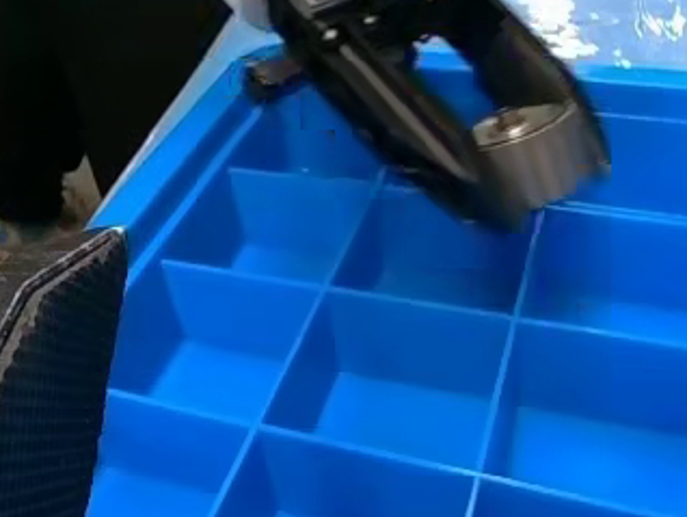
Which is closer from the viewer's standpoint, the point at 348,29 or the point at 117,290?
the point at 117,290

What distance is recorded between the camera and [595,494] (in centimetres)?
21.6

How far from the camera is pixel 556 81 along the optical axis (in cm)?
23.3

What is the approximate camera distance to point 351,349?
0.247m

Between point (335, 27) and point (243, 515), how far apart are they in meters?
0.123

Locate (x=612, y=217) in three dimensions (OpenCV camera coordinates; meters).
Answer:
(0.076, -0.012, 0.242)

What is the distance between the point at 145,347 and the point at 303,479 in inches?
2.61

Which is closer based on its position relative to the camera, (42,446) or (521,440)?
(42,446)

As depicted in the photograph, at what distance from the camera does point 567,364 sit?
22.3cm

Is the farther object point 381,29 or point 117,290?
point 381,29

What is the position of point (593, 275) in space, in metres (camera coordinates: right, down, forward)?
(0.074, 0.005, 0.255)

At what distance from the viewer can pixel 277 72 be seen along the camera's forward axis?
24.5 centimetres

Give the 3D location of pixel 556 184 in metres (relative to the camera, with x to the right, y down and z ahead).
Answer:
(0.055, -0.019, 0.220)

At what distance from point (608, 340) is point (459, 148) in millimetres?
60

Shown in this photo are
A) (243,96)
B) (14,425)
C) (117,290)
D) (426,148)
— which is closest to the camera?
(14,425)

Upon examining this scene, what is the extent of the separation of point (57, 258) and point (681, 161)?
0.763 ft

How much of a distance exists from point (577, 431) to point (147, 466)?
111 mm

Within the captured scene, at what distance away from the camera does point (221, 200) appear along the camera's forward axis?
11.05 inches

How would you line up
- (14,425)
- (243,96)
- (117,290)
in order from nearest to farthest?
1. (14,425)
2. (117,290)
3. (243,96)

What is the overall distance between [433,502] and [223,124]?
0.145 m

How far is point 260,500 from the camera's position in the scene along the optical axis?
213mm

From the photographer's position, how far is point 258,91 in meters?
0.252

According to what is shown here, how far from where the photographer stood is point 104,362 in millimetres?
93
